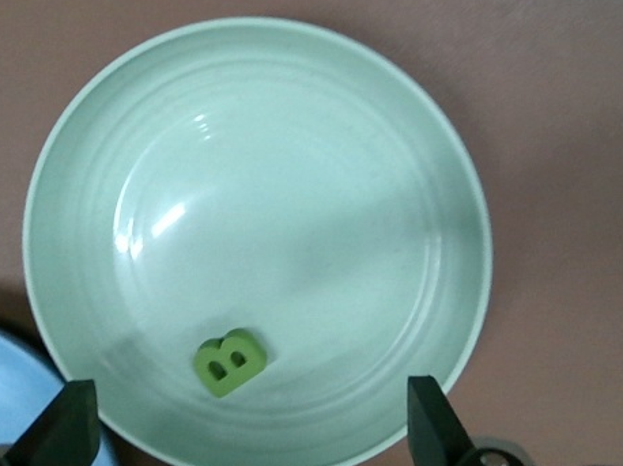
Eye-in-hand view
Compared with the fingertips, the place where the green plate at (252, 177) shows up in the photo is higher.
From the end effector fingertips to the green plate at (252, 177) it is 10 centimetres.
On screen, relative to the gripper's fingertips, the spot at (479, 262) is higher.
